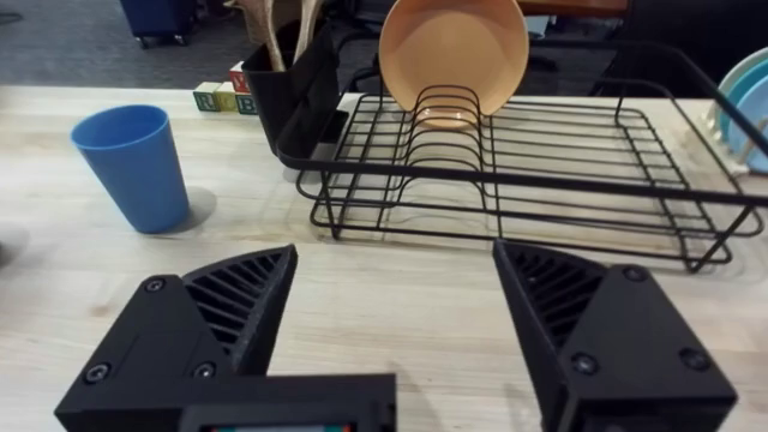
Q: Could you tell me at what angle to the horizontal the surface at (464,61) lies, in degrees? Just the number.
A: 65
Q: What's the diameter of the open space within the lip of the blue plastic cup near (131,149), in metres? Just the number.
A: 0.07
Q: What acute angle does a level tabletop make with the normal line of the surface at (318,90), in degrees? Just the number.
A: 1
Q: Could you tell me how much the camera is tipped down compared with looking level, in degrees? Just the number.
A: 41
